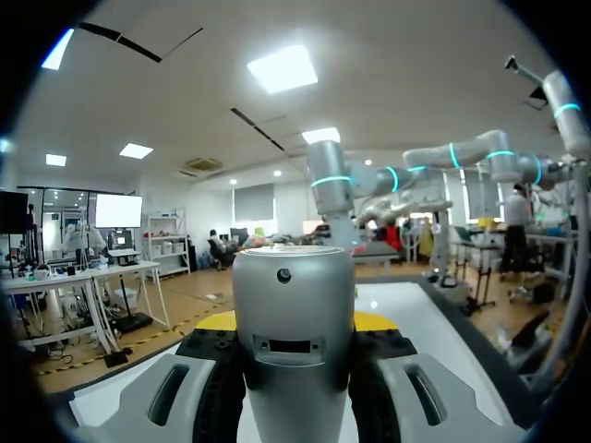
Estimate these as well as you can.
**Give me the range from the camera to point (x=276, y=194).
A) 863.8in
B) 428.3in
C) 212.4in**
C) 212.4in

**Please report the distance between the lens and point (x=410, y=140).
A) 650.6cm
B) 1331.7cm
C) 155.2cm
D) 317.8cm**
D) 317.8cm

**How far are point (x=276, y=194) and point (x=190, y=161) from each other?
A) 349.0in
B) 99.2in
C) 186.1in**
B) 99.2in

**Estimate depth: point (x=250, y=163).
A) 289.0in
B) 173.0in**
B) 173.0in

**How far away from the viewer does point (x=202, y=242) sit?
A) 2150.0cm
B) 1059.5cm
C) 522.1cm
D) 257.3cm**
C) 522.1cm

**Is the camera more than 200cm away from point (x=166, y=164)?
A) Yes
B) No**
A) Yes

